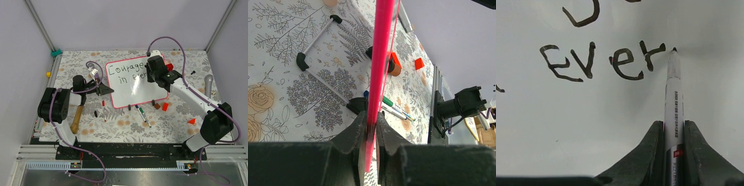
1. How far is the marker at x=673, y=86 from me, looking through this camera?
Options: 7 cm | 15 cm | 10 cm
15 cm
2. which is nearer, pixel x=630, y=15 or pixel x=578, y=66
Options: pixel x=630, y=15 | pixel x=578, y=66
pixel x=630, y=15
3. Find the distance between pixel x=638, y=165 and the marker at x=673, y=86.
Options: 7 cm | 11 cm | 16 cm | 5 cm
7 cm
4. Camera-wise, pixel x=661, y=113 or pixel x=683, y=6, which is closer?
Options: pixel x=683, y=6 | pixel x=661, y=113
pixel x=683, y=6
5. Which is farther from the spot the photo was taken from, pixel x=638, y=165 or pixel x=537, y=38?
Options: pixel x=638, y=165 | pixel x=537, y=38
pixel x=537, y=38
6. What depth does the camera see pixel x=715, y=174 at?
Options: 7 cm | 5 cm
7 cm
7. How much distance lies between pixel x=630, y=15 and pixel x=537, y=38, point to point?
Options: 13 cm | 6 cm
6 cm
